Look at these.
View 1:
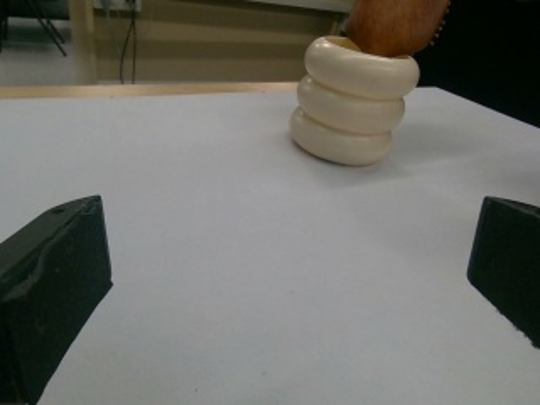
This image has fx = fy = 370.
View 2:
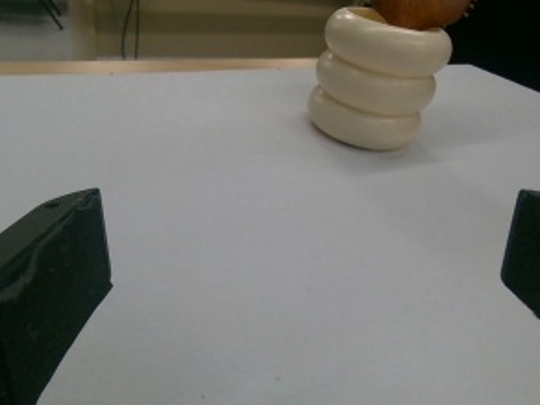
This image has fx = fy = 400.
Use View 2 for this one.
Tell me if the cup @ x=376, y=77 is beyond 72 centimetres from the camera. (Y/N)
N

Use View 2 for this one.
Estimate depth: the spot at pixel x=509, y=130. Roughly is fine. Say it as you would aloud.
Forty-six centimetres

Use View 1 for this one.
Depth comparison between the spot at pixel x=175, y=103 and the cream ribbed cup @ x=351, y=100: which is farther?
The spot at pixel x=175, y=103

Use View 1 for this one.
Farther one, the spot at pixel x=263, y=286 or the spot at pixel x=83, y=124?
The spot at pixel x=83, y=124

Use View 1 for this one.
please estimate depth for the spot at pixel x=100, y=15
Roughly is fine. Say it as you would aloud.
One hundred thirty-three centimetres

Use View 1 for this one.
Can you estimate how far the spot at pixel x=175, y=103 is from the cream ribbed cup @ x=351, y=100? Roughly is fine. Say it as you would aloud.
Twenty-one centimetres

